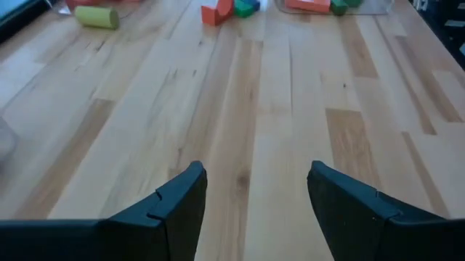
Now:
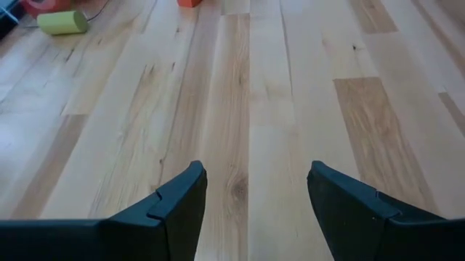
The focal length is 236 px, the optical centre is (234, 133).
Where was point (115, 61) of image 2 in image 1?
[143, 59]
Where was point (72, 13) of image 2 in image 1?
[109, 10]
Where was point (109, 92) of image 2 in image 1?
[136, 85]
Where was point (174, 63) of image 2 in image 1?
[195, 70]
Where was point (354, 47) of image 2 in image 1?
[344, 85]
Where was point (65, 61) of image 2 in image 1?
[95, 51]
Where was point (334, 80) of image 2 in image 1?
[326, 109]
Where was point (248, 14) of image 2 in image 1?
[261, 42]
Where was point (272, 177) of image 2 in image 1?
[270, 175]
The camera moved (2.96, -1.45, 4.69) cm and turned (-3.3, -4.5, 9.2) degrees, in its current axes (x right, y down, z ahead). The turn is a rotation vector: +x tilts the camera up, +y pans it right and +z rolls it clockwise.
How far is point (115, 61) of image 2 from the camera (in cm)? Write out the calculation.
Match in image 1: (143, 59)
Lens distortion: small
With the camera's turn undone = (143, 59) rotated by (3.3, 4.5, -9.2) degrees = (151, 60)
Disparity in x = 151 − 115 = 36 px
Pixels from centre = 151 − 234 = -83 px
Depth = (focal length × move right − pixels from centre × move ahead) ÷ disparity = (236 × 2.96 − (-83) × 4.69) ÷ 36 = (698.56 − (-389.27)) ÷ 36 = 1087.83 ÷ 36 = 30.2 cm
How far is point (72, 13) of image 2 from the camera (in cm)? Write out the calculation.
Match in image 1: (109, 10)
Lens distortion: small
With the camera's turn undone = (109, 10) rotated by (3.3, 4.5, -9.2) degrees = (110, 18)
Disparity in x = 110 − 72 = 38 px
Pixels from centre = 110 − 234 = -124 px
Depth = (focal length × move right − pixels from centre × move ahead) ÷ disparity = (236 × 2.96 − (-124) × 4.69) ÷ 38 = (698.56 − (-581.56)) ÷ 38 = 1280.12 ÷ 38 = 33.7 cm
